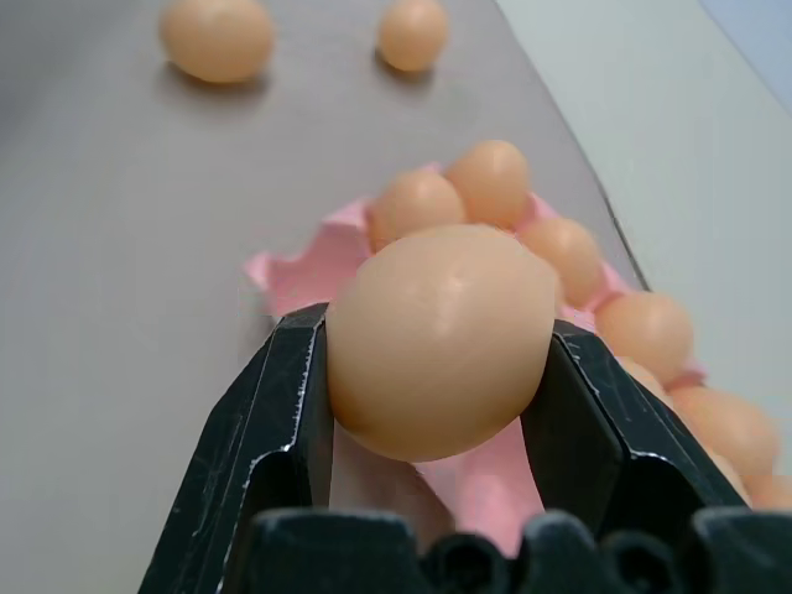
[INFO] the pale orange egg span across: 3.7 centimeters
